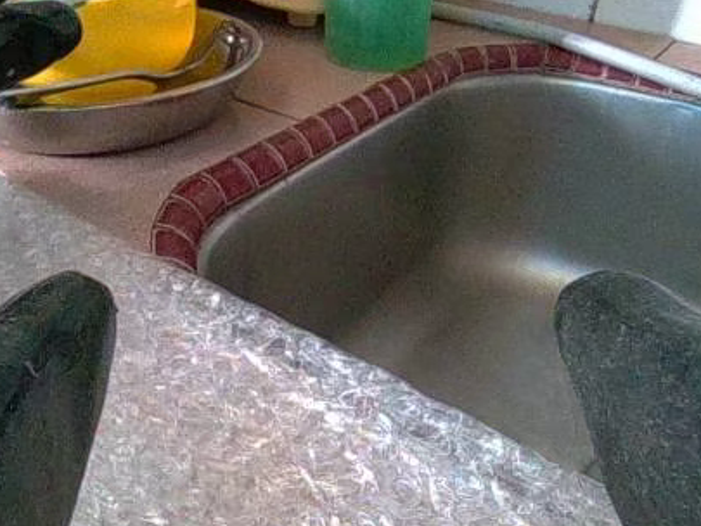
- the depth at the surface at column 9, row 523? Roughly is fine.
- 6 cm
- Which of the surface at column 99, row 158 or the surface at column 19, row 345 is the shorter distance from the camera?
- the surface at column 19, row 345
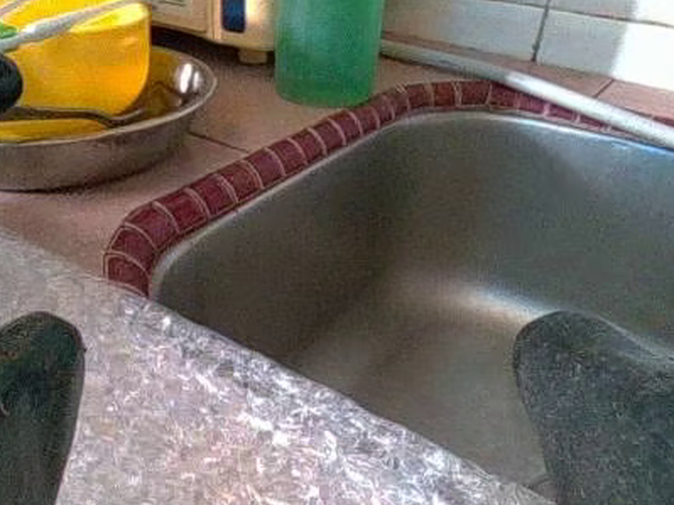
- the depth at the surface at column 51, row 232? Roughly is fine.
- 25 cm
- Which of the surface at column 512, row 308 or the surface at column 656, row 124 is the shorter distance from the camera?
- the surface at column 656, row 124
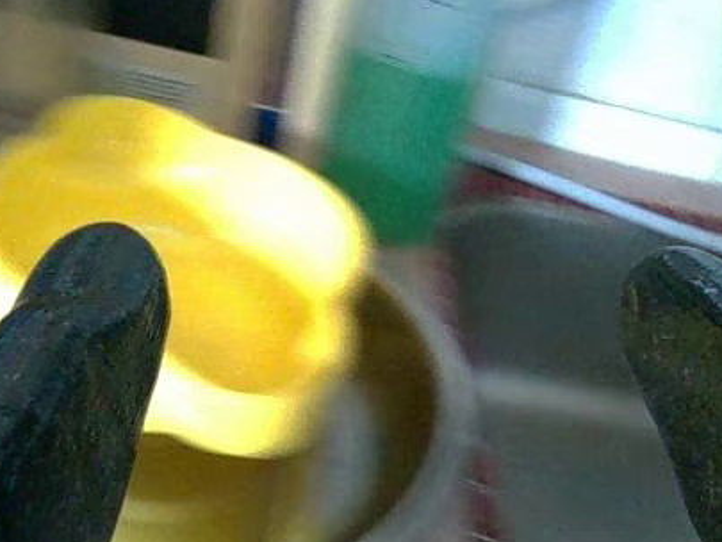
- the depth at the surface at column 4, row 279? Roughly is fine.
- 17 cm
- Which of the surface at column 314, row 464 or the surface at column 125, row 243 is the shorter distance from the camera?
- the surface at column 125, row 243
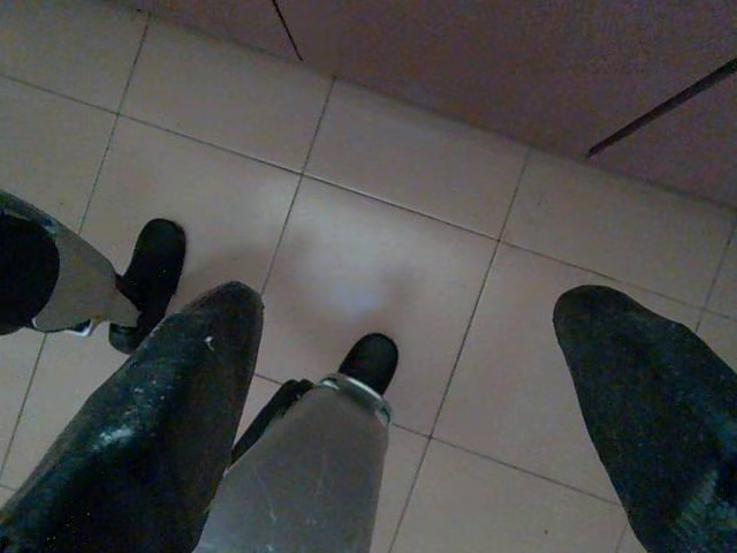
- the depth at the surface at column 237, row 59? Roughly is fine.
- 67 cm
- Which of the surface at column 136, row 154 or the surface at column 218, row 442 is the shorter distance from the camera?
- the surface at column 218, row 442
